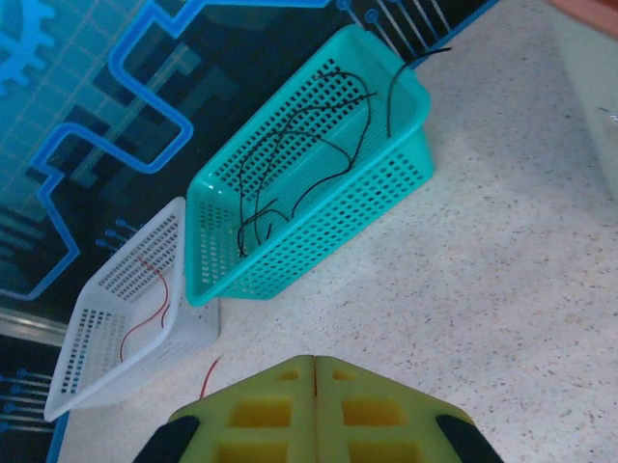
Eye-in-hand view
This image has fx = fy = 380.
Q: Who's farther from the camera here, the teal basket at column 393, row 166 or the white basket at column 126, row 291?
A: the white basket
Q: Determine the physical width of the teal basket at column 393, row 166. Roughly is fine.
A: 35cm
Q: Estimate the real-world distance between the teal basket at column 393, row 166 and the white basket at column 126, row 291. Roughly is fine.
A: 61cm
